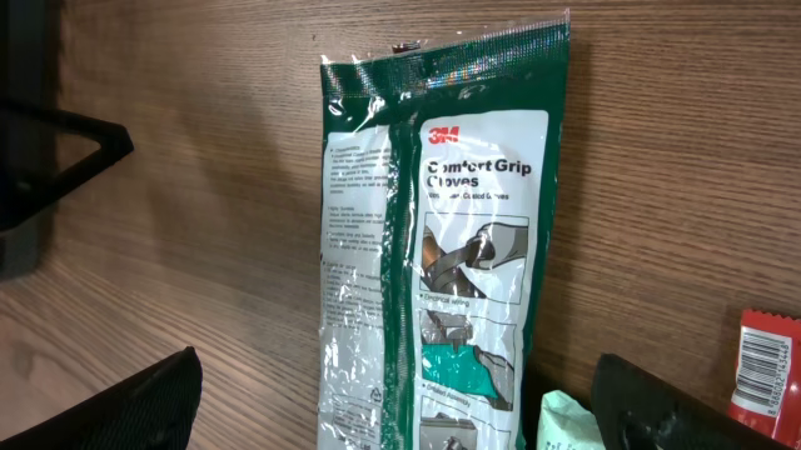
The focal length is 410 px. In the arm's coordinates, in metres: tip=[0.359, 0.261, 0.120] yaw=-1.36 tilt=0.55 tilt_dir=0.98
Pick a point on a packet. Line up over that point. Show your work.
Packet: pixel (443, 111)
Spot straight below the gripper: (483, 292)
Error right in the image ≈ -0.024 m
Error up in the image ≈ 0.088 m
Image right, in the arm's axes = (cos(yaw), sin(yaw)) = (cos(-1.36), sin(-1.36)) = (0.209, -0.978)
Image up, in the arm's axes = (-sin(yaw), cos(yaw)) = (0.978, 0.209)
Move = error right × image right + error up × image up = -0.024 × (0.209, -0.978) + 0.088 × (0.978, 0.209) = (0.081, 0.042) m
New position = tip + move = (0.359, 0.261) + (0.081, 0.042) = (0.440, 0.303) m
Distance to move = √(0.081² + 0.042²) = 0.091 m
Lined up to begin with (within 0.02 m)? 0.091 ≥ 0.02, so no
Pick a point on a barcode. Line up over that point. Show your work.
Barcode: pixel (764, 368)
Spot straight below the gripper: (483, 292)
Error right in the image ≈ 0.109 m
Error up in the image ≈ -0.024 m
Image right, in the arm's axes = (cos(yaw), sin(yaw)) = (cos(-1.36), sin(-1.36)) = (0.209, -0.978)
Image up, in the arm's axes = (-sin(yaw), cos(yaw)) = (0.978, 0.209)
Move = error right × image right + error up × image up = 0.109 × (0.209, -0.978) + (-0.024) × (0.978, 0.209) = (-0.001, -0.112) m
New position = tip + move = (0.359, 0.261) + (-0.001, -0.112) = (0.358, 0.149) m
Distance to move = √((-0.001)² + (-0.112)²) = 0.112 m
Lined up to begin with (within 0.02 m)? 0.112 ≥ 0.02, so no
